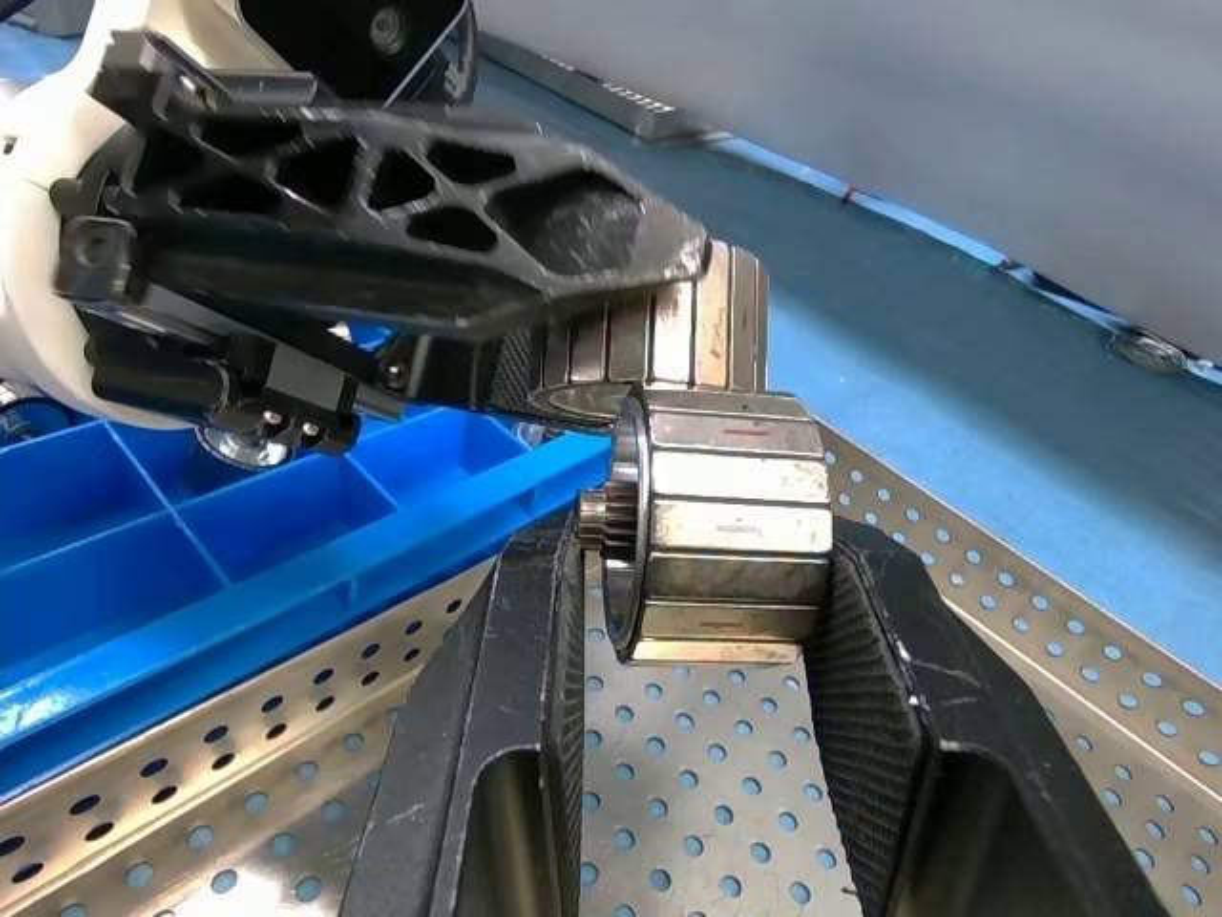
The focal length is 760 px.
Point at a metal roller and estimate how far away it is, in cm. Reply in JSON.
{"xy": [724, 526], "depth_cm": 8.2}
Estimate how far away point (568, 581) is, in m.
0.079
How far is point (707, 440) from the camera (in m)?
0.087
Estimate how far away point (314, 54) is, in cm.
12.6
